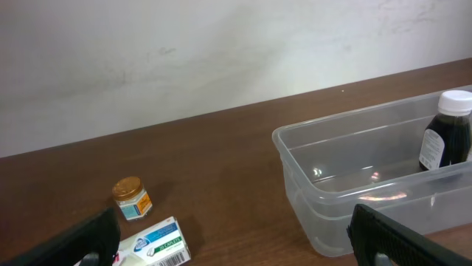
1. Up or down: where is the jar in the image relative to the container located at x=349, y=151?
down
2. The white cap located at x=454, y=106 is the destination. Which way should the container located at x=349, y=151 be pushed: left or right?
right
3. Toward which side of the frame must the white cap located at x=454, y=106 be moved to get to the jar? Say left or right.
left
4. Judging by the image, which way, down or up, should the jar go to reach the white cap located at x=454, y=106?
up
